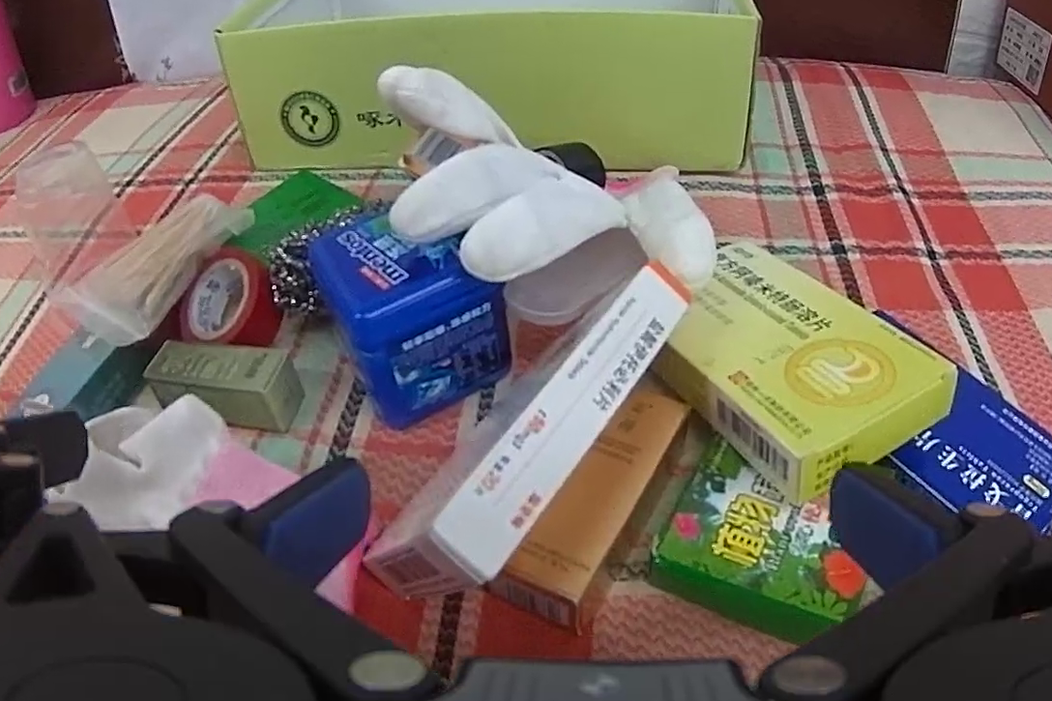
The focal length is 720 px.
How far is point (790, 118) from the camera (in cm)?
42.1
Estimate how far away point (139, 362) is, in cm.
25.2
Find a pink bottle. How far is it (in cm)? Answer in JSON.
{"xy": [1, 63], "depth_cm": 45.2}
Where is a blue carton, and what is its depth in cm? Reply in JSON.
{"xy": [425, 333], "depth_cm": 22.9}
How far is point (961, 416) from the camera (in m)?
0.229
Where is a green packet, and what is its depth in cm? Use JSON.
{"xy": [752, 556], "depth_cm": 19.2}
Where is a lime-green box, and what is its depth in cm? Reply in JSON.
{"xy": [619, 44], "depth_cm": 32.5}
